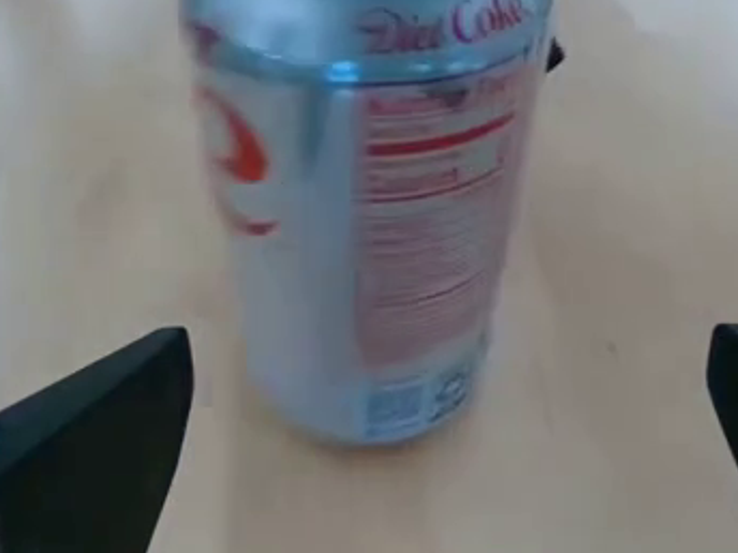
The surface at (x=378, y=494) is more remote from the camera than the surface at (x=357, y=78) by 2.6in.
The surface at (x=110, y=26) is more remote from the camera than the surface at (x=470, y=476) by 6.6in.
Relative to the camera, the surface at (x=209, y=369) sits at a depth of 7.8in.
